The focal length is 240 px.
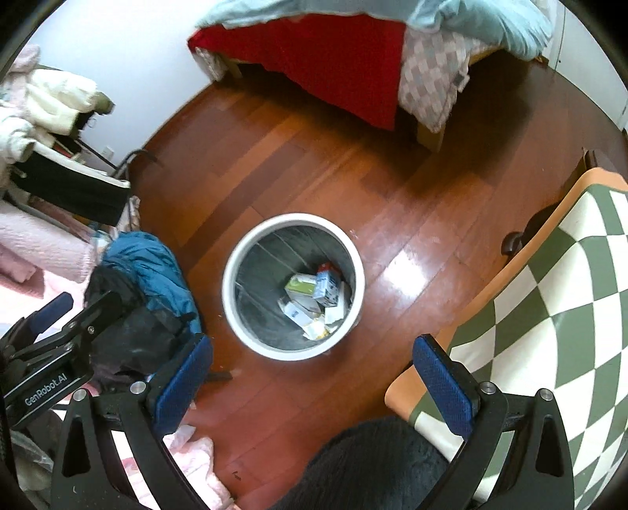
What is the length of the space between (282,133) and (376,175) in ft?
1.50

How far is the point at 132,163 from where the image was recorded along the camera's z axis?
1.26 metres

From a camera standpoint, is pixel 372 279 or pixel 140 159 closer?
pixel 372 279

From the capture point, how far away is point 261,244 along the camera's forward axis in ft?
1.52

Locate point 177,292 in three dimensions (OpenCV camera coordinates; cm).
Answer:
(-40.7, 7.6, 65.4)

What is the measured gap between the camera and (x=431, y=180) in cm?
67.1

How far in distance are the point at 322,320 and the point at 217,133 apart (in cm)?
107.1

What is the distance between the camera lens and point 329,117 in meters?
0.86

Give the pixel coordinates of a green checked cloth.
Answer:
(550, 294)

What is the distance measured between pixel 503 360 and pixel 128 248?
919 mm

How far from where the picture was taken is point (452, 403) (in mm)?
67

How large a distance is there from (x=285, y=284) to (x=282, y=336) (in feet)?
0.51

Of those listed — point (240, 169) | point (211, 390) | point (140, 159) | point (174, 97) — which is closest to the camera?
point (211, 390)

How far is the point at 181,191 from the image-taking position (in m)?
0.97

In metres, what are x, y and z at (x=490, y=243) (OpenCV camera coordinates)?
(0.519, -0.068, 0.568)

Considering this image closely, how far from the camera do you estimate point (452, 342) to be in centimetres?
31.4

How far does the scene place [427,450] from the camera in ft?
0.48

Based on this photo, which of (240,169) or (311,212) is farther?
(240,169)
